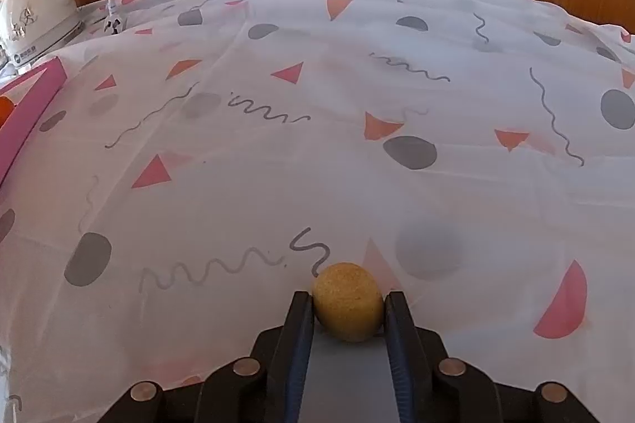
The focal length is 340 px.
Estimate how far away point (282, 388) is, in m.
0.070
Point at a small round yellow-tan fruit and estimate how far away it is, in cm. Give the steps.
Location: (347, 298)
Endpoints: (340, 263), (356, 342)
Apparent size = sqrt((356 - 340)^2 + (342 - 263)^2) = 81 px
Real size ≈ 2.9 cm
Distance from the camera = focal length * real size / apparent size = 340 * 2.9 / 81 = 12.2 cm
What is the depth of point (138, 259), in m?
0.140
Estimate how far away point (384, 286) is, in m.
0.136
